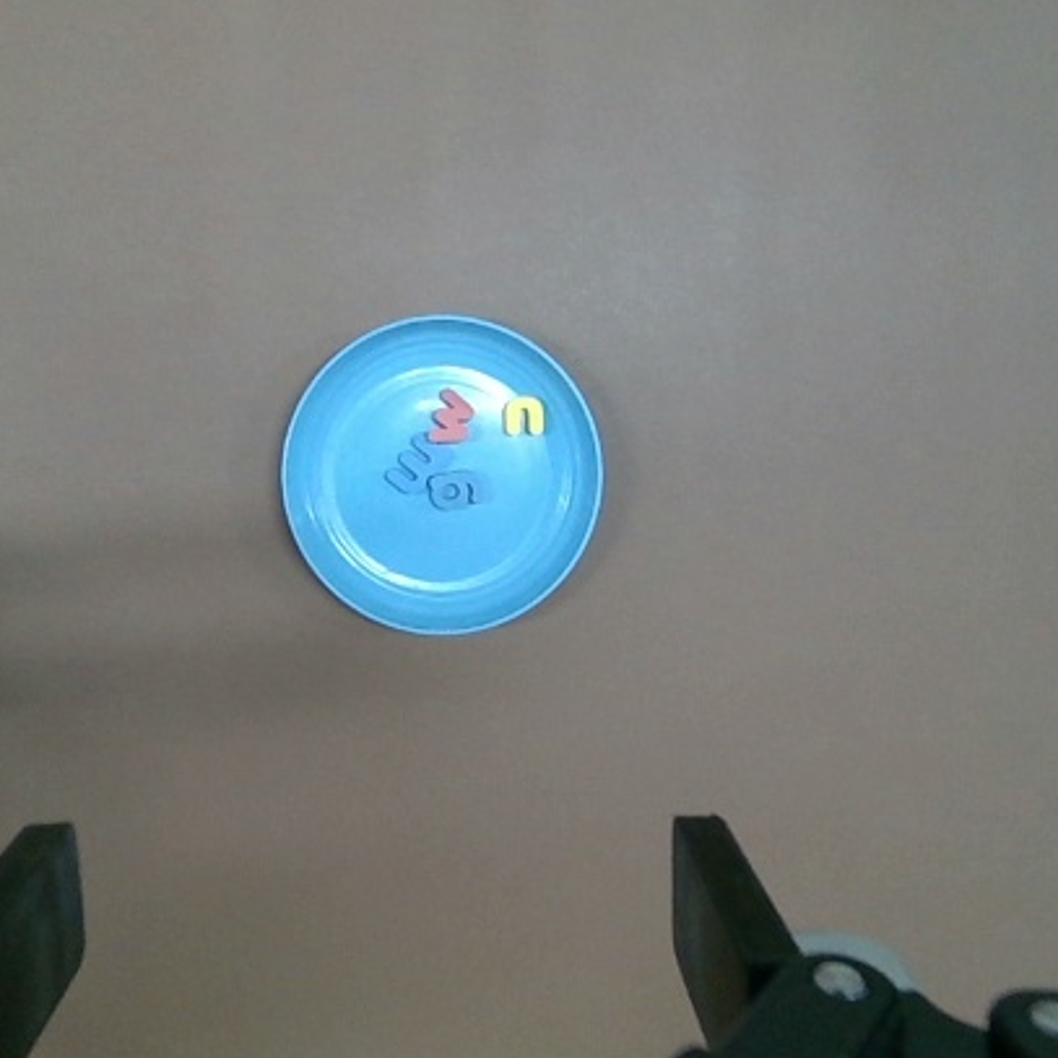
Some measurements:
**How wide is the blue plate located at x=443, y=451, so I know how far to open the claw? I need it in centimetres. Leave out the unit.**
19.8

